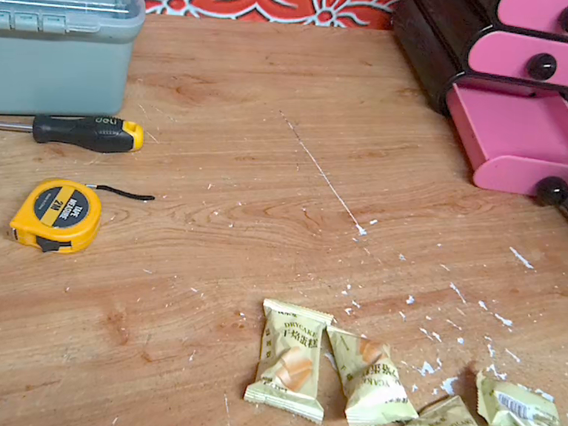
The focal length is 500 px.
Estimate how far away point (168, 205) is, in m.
0.441
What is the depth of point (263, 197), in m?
0.475
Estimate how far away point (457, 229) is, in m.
0.506
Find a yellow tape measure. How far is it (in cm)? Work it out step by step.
Position in the image: (58, 217)
Edges: (75, 251), (85, 185)
Size in pixels = sqrt((85 - 75)^2 + (251 - 185)^2) = 67 px
Actual size: about 5.3 cm
Distance = focal length * actual size / size in pixels = 500 * 5.3 / 67 = 39.6 cm
